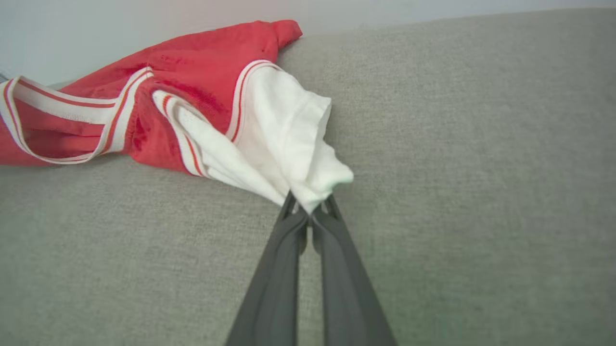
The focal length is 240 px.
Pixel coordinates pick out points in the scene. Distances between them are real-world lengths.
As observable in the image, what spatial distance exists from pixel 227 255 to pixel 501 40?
0.275 m

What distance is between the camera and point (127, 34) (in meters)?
0.467

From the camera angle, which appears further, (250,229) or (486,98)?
(486,98)

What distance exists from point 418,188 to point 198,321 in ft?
0.453

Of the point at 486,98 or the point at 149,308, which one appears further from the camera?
the point at 486,98

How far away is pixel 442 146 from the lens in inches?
5.68

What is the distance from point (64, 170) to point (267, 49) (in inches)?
8.44

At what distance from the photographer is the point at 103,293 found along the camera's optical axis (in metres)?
0.134

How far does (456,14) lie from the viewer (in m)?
0.366

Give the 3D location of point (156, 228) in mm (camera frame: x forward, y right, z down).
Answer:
(150, -98, 38)

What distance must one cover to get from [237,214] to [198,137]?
0.051 metres

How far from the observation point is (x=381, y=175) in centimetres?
14.1

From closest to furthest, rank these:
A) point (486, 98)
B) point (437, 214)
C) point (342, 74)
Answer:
point (437, 214), point (486, 98), point (342, 74)

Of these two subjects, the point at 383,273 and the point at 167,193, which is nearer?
the point at 383,273

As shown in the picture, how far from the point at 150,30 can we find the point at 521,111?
1.960ft

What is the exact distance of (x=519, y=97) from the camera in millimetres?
156

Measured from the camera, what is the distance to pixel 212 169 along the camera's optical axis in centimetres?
14.5

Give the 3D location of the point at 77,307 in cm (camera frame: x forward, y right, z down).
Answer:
(13.3, -13.9, 8.3)

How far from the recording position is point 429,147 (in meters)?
0.145

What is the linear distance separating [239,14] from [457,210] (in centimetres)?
46.0

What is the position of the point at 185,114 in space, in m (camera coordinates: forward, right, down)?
(0.141, -0.073, -0.034)

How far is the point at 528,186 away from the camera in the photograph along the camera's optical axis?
12.3 cm

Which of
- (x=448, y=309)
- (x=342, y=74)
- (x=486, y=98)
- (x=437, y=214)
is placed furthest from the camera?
(x=342, y=74)
